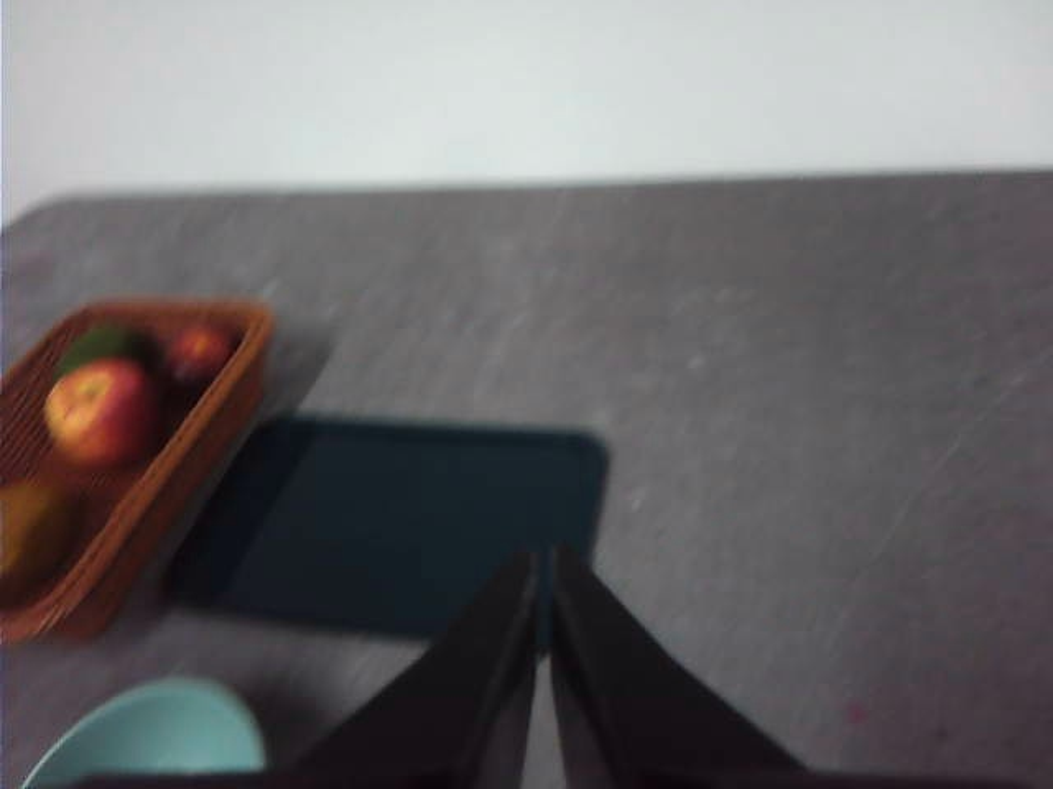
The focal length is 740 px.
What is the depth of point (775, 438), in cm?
49.3
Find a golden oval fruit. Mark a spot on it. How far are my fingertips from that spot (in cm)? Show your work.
Where the fingertips would meet: at (545, 570), depth ≈ 12.3 cm
Golden oval fruit: at (28, 523), depth ≈ 46.3 cm
Forward = object depth − fingertip depth = 46.3 − 12.3 = 34.0 cm
Right of the fingertips ≈ -31.9 cm
Down from the fingertips ≈ 5.2 cm
Distance = √(forward² + right² + down²) = √(34.0² + (-31.9)² + 5.2²) = 46.9 cm
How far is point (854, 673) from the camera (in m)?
0.377
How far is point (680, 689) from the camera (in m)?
0.079
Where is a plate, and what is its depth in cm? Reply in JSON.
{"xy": [405, 518], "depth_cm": 48.2}
